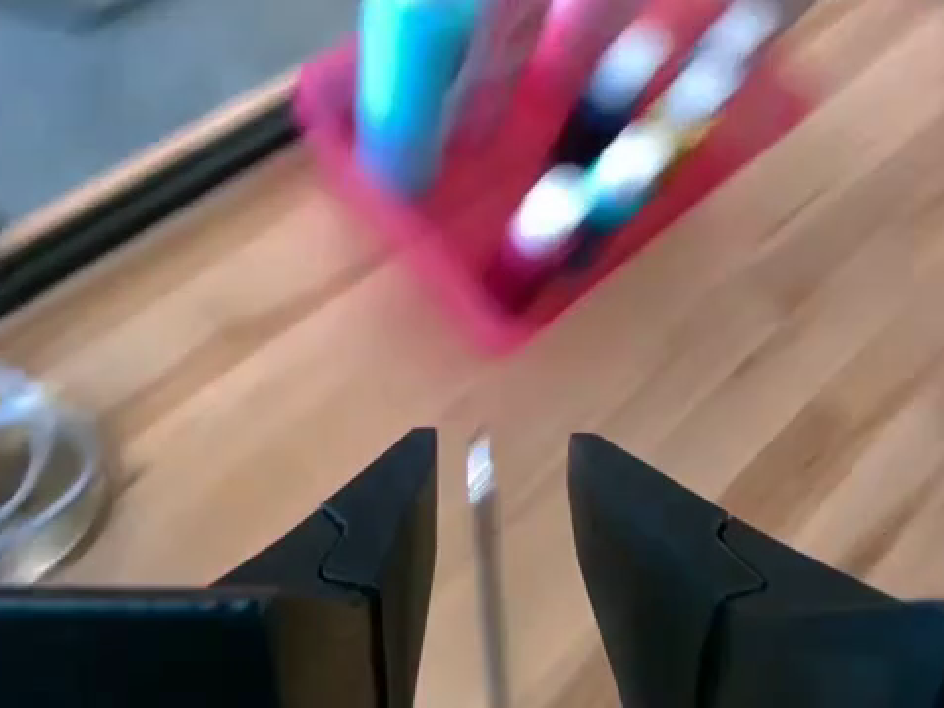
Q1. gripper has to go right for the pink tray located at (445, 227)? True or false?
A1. false

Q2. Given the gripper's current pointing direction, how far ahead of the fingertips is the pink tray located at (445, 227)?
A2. approximately 0.294 metres

